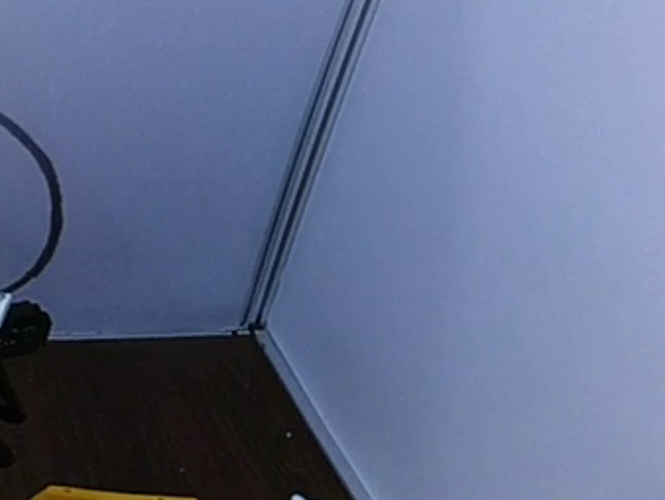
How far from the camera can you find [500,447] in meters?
0.619

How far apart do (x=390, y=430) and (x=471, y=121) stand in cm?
36.7

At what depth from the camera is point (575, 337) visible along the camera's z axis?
1.805ft

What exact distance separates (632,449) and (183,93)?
630mm

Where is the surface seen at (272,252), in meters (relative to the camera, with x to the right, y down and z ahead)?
(-0.088, 0.004, 0.983)

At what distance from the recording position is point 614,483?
50.4 centimetres

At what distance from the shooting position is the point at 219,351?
926 mm

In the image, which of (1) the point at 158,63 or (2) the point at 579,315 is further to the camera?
(1) the point at 158,63

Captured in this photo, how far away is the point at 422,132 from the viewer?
729mm

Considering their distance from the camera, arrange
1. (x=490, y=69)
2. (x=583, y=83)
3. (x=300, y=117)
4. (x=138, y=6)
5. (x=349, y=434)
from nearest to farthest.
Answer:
(x=583, y=83) < (x=490, y=69) < (x=138, y=6) < (x=349, y=434) < (x=300, y=117)

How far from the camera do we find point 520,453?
0.596 m

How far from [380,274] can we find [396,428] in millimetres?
181

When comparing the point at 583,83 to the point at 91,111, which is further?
the point at 91,111

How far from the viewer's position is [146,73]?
754 mm

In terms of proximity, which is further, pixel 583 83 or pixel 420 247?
pixel 420 247

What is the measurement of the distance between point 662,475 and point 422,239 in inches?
14.23

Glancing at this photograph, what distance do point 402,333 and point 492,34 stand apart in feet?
1.124

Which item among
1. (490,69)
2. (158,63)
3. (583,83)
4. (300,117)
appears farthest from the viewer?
(300,117)

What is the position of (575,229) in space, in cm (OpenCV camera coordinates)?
(21.0, -1.8, 55.3)

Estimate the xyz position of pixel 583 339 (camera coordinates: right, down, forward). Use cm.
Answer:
(21.5, 7.7, 54.3)

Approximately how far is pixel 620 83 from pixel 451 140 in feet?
0.698

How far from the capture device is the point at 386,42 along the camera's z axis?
0.789m

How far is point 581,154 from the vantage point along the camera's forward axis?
548mm
